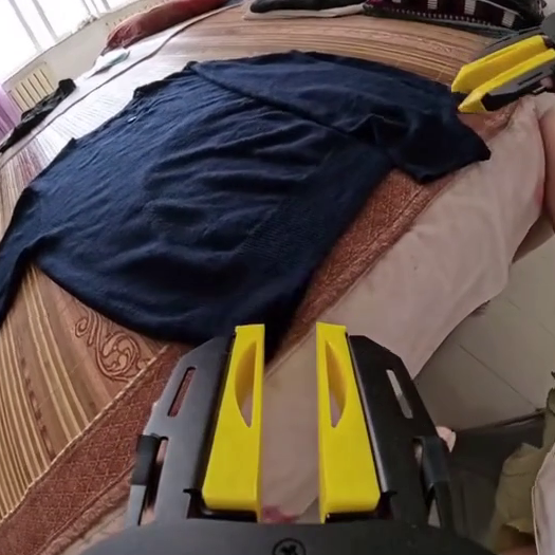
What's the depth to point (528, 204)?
roughly 38.3 centimeters
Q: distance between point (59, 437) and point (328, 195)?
roughly 38.2 centimeters
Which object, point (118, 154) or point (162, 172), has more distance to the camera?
point (118, 154)
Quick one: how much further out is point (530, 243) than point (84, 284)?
roughly 24.2 centimeters
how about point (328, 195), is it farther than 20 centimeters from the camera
yep
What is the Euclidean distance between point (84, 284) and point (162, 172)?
roughly 20.1 centimeters
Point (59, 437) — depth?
roughly 22.7 centimeters
